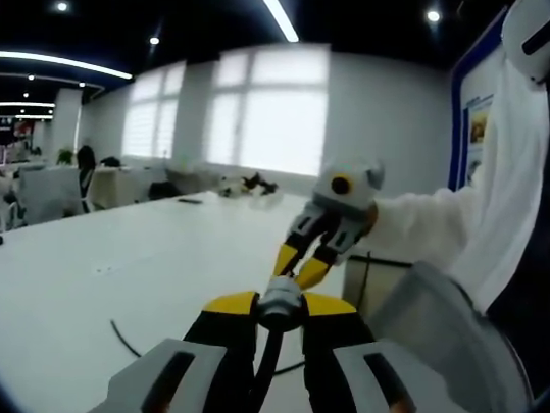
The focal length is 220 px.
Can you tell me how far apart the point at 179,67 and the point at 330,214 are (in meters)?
3.48

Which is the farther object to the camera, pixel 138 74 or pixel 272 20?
pixel 138 74

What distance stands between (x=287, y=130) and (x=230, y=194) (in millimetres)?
1113

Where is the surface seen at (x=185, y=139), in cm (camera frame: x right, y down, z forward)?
(-125.6, -92.7, 273.2)

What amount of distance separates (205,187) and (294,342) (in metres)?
2.41

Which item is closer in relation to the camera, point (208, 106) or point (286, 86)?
point (286, 86)

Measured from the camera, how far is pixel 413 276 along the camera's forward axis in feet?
0.86

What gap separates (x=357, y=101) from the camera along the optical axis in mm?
2012

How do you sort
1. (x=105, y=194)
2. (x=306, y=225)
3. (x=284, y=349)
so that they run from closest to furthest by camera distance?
1. (x=306, y=225)
2. (x=284, y=349)
3. (x=105, y=194)

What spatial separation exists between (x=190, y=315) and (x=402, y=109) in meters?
2.48

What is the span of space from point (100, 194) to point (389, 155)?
393.6cm

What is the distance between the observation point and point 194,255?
0.67 m

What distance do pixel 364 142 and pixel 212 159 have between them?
1848 millimetres

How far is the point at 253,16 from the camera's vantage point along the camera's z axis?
1.87m

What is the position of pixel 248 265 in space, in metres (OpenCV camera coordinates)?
(-0.084, 0.188, 0.667)

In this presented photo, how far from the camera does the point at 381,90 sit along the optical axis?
1899mm

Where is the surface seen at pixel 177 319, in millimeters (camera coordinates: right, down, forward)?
(-204, 238, 374)

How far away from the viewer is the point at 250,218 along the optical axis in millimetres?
1193

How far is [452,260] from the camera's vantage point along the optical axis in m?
0.25

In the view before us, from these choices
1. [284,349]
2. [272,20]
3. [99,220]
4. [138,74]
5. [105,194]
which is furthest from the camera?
[138,74]

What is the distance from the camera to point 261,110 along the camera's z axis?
2356 millimetres

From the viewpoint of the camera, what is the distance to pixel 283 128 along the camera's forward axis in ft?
7.63

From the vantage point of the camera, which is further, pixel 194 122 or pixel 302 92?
pixel 194 122
